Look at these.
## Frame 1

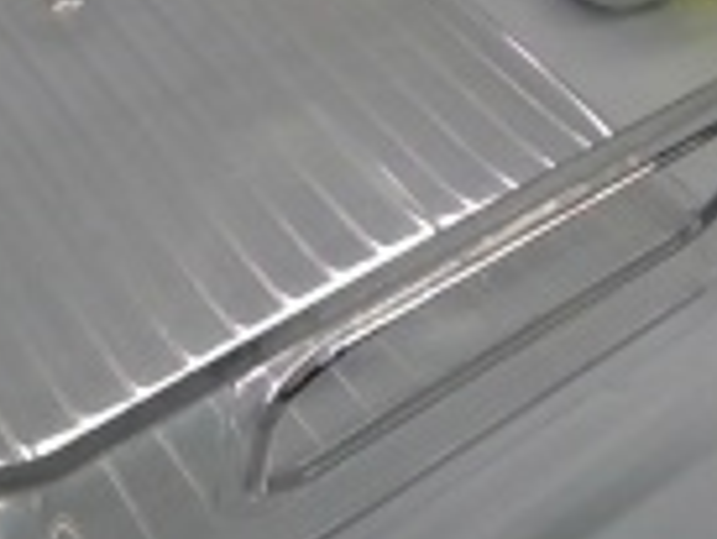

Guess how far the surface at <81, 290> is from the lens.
About 195 millimeters.
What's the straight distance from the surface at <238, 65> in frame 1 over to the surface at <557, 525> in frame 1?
About 109 millimeters.
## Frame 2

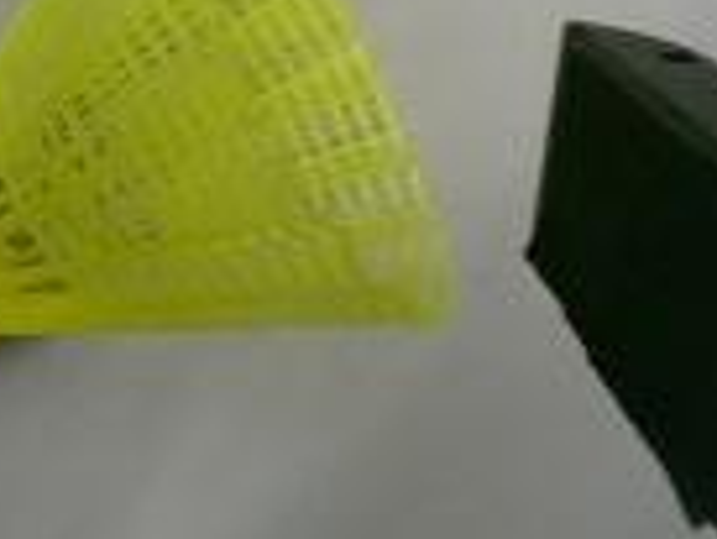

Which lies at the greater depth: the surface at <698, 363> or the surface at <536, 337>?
The surface at <536, 337>.
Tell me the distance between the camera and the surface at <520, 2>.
About 162 millimeters.
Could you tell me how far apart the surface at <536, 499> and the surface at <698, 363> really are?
About 98 millimeters.
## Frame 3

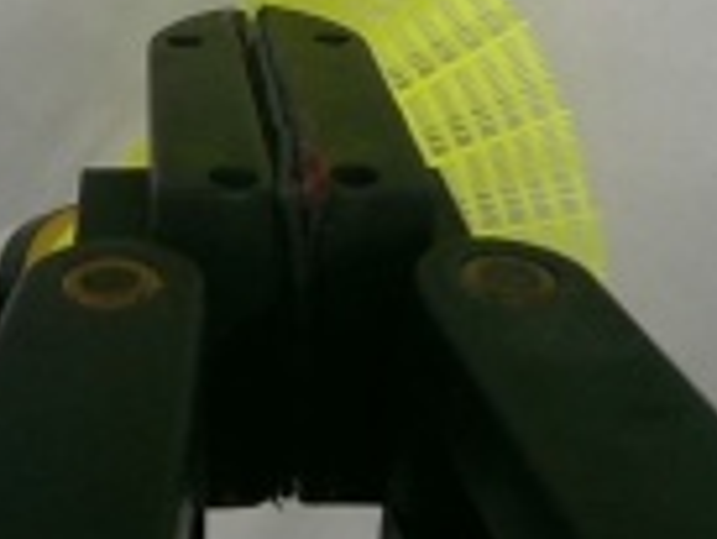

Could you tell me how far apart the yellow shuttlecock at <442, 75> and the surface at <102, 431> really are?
About 102 millimeters.
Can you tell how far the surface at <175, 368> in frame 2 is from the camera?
About 168 millimeters.
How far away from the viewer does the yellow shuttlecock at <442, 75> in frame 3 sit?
About 157 millimeters.
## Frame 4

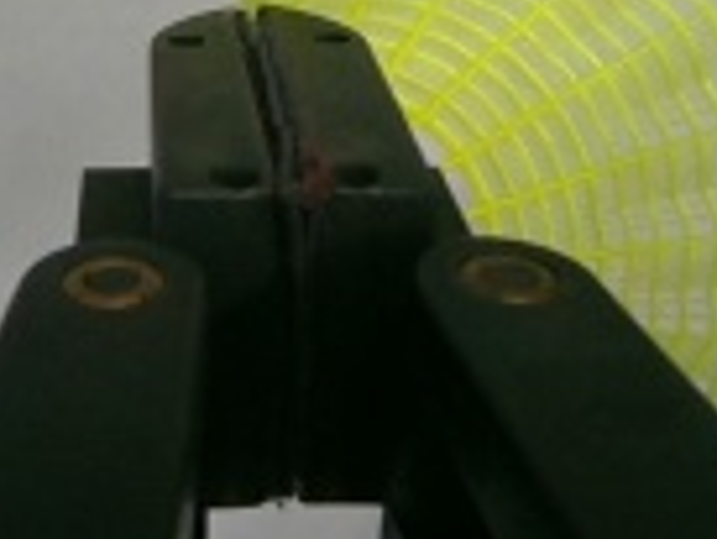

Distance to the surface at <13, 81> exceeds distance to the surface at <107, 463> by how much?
About 166 millimeters.
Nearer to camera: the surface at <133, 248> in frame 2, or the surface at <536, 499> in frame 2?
The surface at <133, 248> in frame 2.
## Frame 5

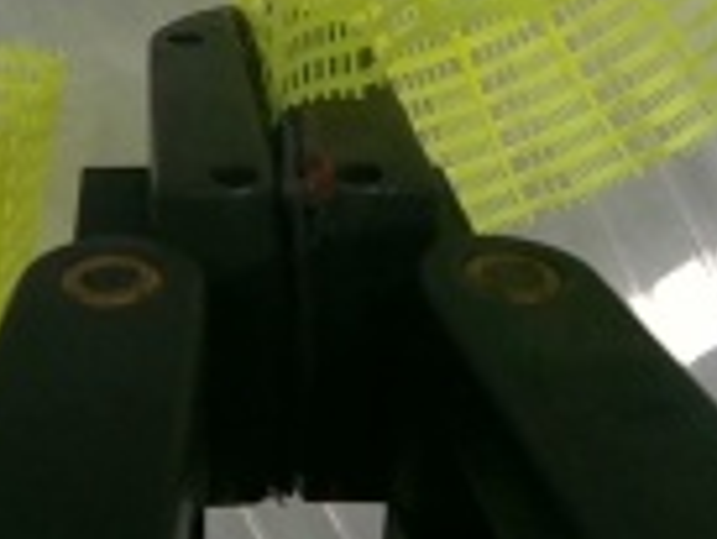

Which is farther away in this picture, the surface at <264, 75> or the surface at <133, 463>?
The surface at <264, 75>.
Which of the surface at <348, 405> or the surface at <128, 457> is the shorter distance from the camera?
The surface at <128, 457>.
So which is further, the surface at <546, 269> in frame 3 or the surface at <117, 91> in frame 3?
The surface at <117, 91> in frame 3.
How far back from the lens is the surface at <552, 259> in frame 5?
About 87 millimeters.
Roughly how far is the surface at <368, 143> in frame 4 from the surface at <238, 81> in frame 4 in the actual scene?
About 18 millimeters.
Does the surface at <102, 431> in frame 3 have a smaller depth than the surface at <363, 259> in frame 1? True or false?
True.
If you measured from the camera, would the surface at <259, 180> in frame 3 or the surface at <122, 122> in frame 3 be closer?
The surface at <259, 180> in frame 3.
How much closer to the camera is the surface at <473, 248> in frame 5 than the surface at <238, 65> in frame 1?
146 millimeters.
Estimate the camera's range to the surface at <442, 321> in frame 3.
About 79 millimeters.
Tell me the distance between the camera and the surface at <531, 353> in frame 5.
About 76 millimeters.
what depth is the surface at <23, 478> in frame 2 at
About 169 millimeters.
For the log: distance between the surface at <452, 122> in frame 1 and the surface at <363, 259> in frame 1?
About 41 millimeters.
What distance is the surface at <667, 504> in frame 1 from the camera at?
About 192 millimeters.
